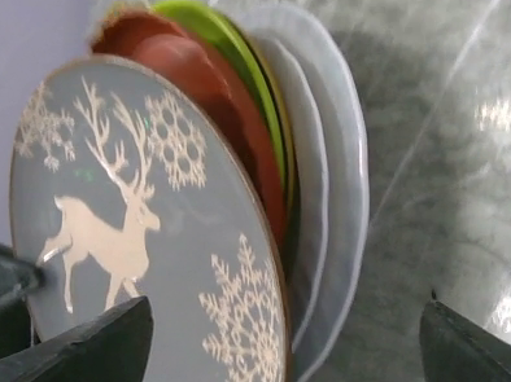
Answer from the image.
Sideways direction for the lime green plate at (191, 13) to reach alignment with the gripper, in image terms: right.
Which way the white plate at (280, 20) moves to reach the lime green plate at (191, 13), left or right in the image: left.
